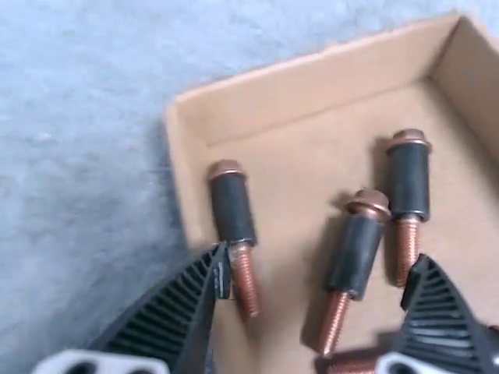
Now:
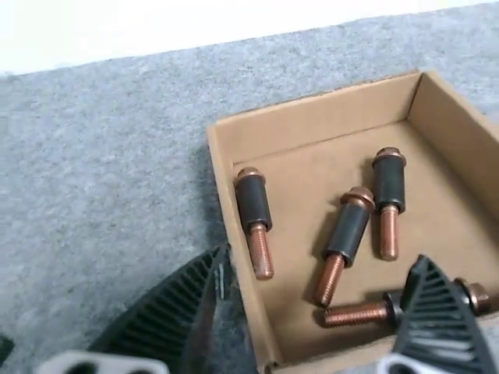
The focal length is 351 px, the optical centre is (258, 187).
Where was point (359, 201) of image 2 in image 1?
[370, 211]
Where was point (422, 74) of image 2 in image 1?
[461, 19]
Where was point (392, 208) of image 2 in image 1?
[413, 220]
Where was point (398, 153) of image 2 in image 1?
[421, 138]
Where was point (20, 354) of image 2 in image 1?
out of view
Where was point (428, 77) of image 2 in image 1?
[468, 23]
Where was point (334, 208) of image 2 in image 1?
[337, 211]
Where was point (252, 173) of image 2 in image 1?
[229, 170]
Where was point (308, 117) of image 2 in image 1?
[303, 84]
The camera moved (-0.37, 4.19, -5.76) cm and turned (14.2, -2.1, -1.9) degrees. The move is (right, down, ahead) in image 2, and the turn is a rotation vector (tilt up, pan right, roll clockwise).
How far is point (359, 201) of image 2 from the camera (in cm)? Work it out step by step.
Match in image 1: (370, 211)
Lens distortion: small
Without the rotation = (370, 211) rotated by (-14.2, 2.1, 1.9) degrees = (388, 307)
Shift in y = 307 - 201 = 106 px
Pixels from centre = 307 - 187 = 120 px
Depth = (focal length * move down - pixels from centre * move ahead) / shift = (351 * 4.19 - 120 * (-5.76)) / 106 = (1470.69 - (-691.2)) / 106 = 2161.89 / 106 = 20.4 cm
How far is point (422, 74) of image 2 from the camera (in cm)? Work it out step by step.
Match in image 1: (461, 19)
Lens distortion: small
Without the rotation = (461, 19) rotated by (-14.2, 2.1, 1.9) degrees = (465, 120)
Shift in y = 120 - 74 = 46 px
Pixels from centre = 120 - 187 = -67 px
Depth = (focal length * move down - pixels from centre * move ahead) / shift = (351 * 4.19 - (-67) * (-5.76)) / 46 = (1470.69 - 385.92) / 46 = 1084.77 / 46 = 23.6 cm
